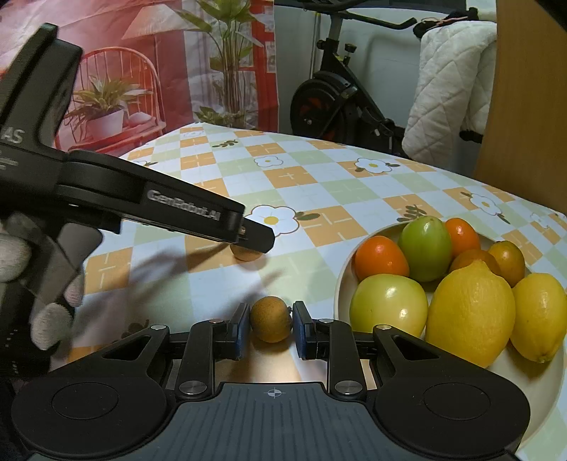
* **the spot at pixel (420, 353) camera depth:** 7.1 centimetres
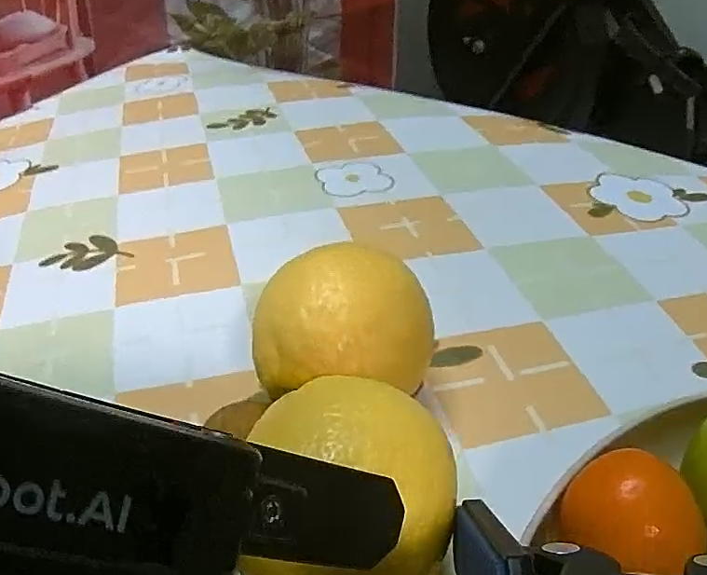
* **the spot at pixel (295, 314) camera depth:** 19.5 centimetres
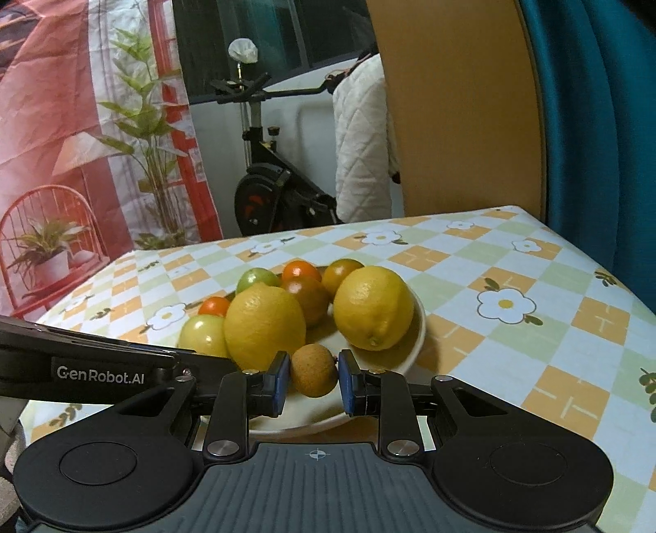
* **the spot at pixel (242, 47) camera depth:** 129.8 centimetres
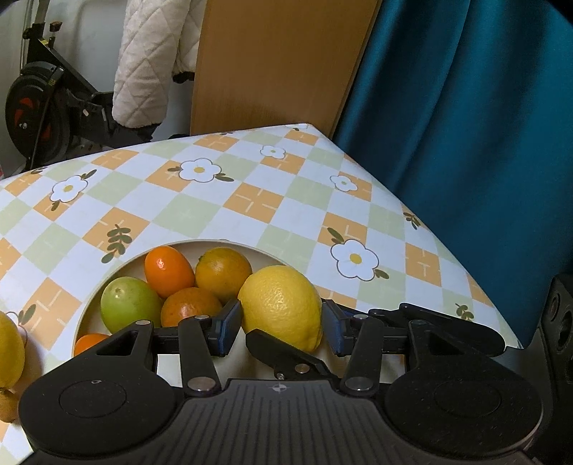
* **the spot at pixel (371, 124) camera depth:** 48.4 centimetres
